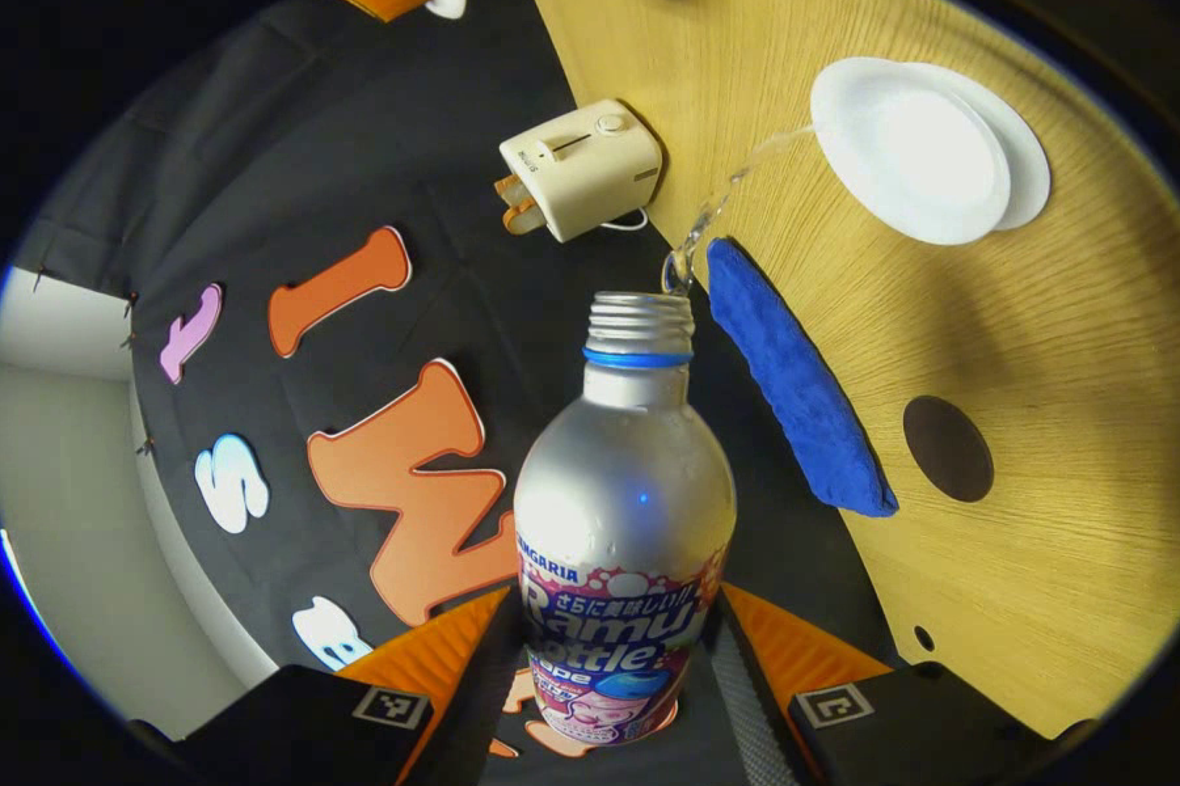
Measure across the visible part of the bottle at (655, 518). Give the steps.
True size ~ 5.4 cm
Endpoints: (514, 518), (734, 518)
Size in the image = 734 - 514 = 220 px
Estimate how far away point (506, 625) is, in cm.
11.3
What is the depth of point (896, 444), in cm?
27.4
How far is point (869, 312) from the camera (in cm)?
22.8
